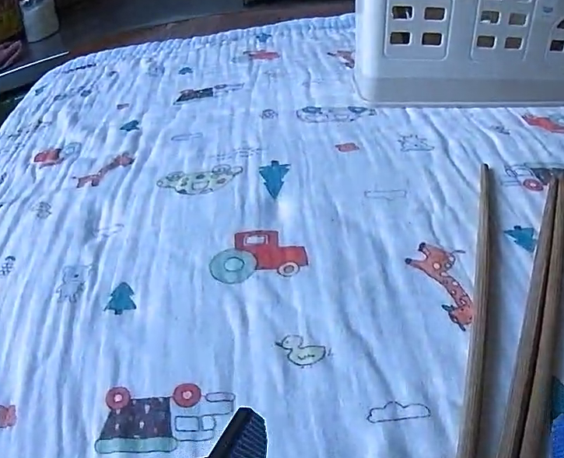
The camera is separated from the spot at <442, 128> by 30 centimetres.
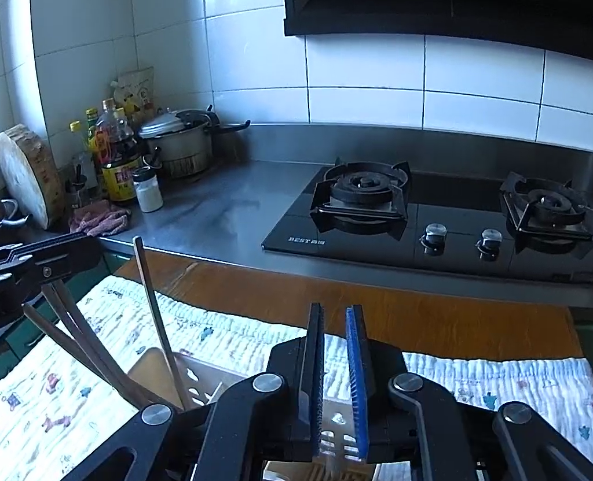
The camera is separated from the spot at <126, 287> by 58 centimetres.
